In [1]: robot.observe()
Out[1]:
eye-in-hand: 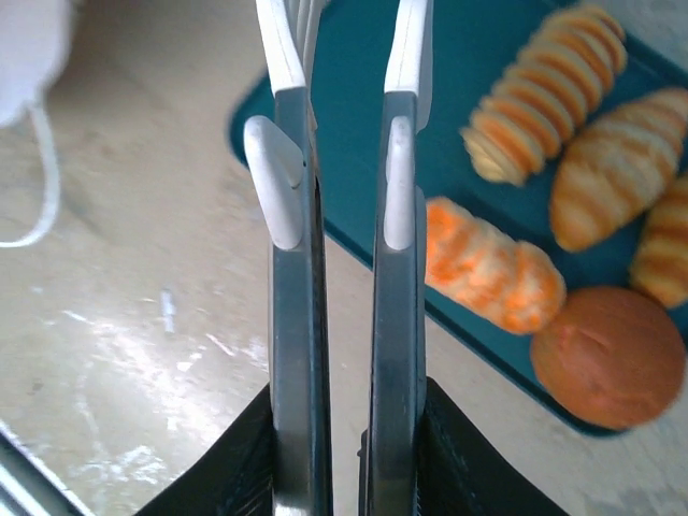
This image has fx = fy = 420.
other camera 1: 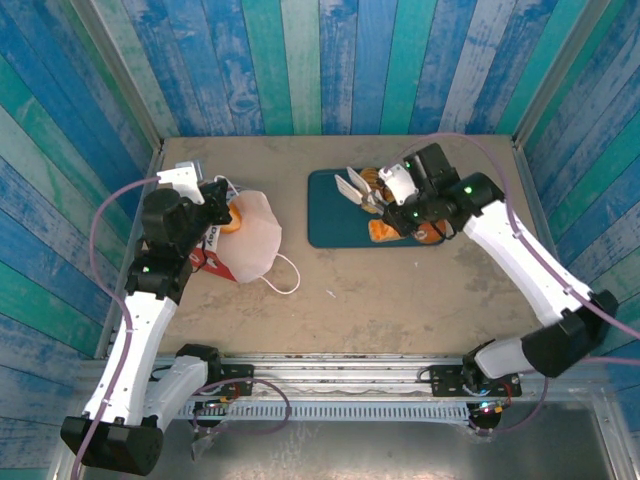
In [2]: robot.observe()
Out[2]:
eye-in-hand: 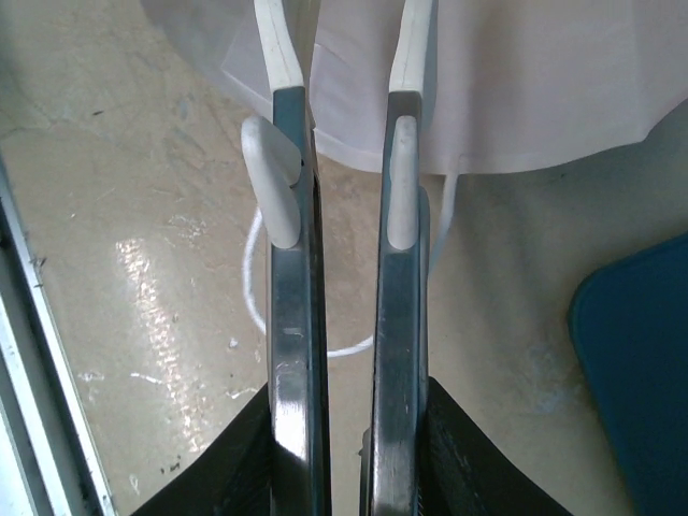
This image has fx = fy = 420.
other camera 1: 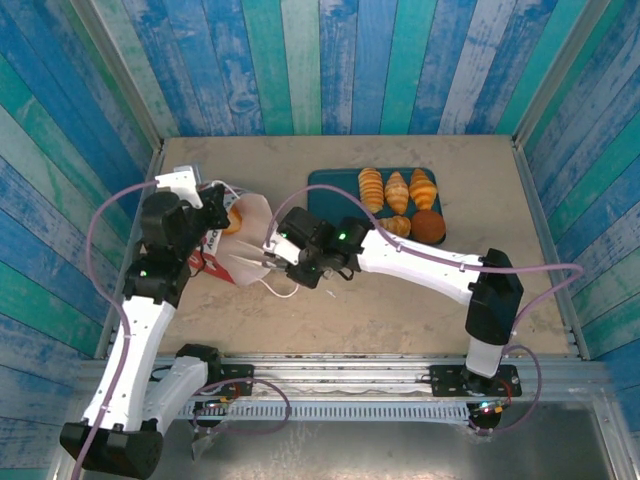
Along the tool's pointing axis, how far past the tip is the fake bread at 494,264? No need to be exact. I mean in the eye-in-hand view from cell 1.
17cm
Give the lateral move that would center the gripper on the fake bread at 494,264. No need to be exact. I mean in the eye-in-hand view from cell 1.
Right 9cm
